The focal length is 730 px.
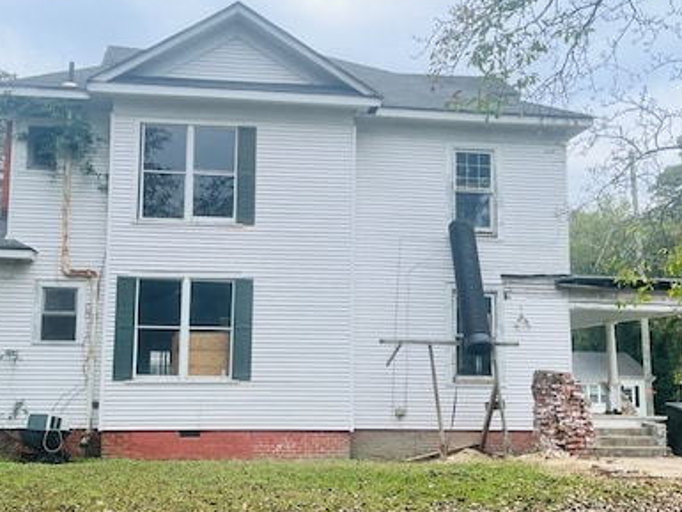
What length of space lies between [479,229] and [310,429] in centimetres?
510

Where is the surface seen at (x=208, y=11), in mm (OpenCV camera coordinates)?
(-2413, -4403, 13252)

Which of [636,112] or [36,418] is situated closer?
[636,112]

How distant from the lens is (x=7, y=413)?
12253 mm

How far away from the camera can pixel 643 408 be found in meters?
16.2

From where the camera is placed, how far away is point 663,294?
14370 millimetres

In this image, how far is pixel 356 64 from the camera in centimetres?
1751

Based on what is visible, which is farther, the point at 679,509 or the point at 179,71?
the point at 179,71

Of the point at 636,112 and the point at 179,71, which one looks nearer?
the point at 636,112

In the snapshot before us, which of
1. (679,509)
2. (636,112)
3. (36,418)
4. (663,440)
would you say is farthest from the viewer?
(663,440)

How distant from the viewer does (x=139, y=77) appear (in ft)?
42.0

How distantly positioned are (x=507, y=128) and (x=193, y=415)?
8.10 m

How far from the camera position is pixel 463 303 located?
13493 mm

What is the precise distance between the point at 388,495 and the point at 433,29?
17.7 feet

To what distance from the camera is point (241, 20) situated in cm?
1334

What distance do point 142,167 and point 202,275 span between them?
7.22 ft

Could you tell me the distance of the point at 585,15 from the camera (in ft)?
21.1

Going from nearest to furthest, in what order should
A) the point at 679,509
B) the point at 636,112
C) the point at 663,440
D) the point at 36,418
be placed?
the point at 636,112
the point at 679,509
the point at 36,418
the point at 663,440

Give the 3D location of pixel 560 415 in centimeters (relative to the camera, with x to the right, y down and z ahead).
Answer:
(389, 284, 1309)

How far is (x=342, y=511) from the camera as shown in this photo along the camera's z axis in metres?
7.77

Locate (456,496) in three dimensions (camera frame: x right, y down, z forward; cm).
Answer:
(137, 289, 872)

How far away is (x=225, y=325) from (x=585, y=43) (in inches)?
324

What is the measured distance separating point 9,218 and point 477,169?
8847mm
